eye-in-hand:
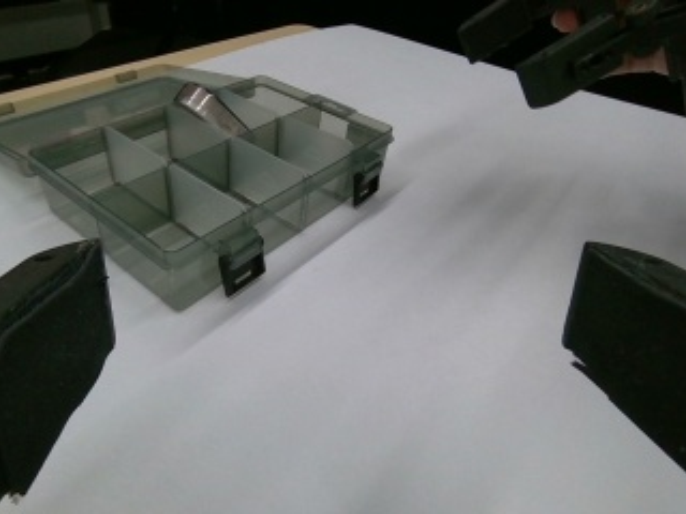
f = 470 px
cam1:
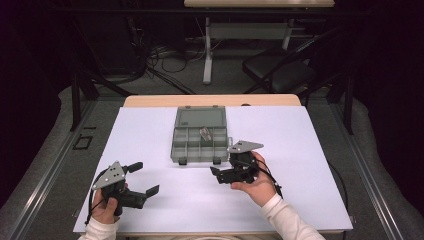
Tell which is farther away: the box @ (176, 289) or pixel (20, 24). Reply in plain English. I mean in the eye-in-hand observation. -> Pixel (20, 24), I'd say.
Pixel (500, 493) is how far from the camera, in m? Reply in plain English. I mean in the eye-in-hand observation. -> Depth: 0.184 m.
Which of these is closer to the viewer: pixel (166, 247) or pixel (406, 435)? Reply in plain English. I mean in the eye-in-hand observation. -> Pixel (406, 435), I think.
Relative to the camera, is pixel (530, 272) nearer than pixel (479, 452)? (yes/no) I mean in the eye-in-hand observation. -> no
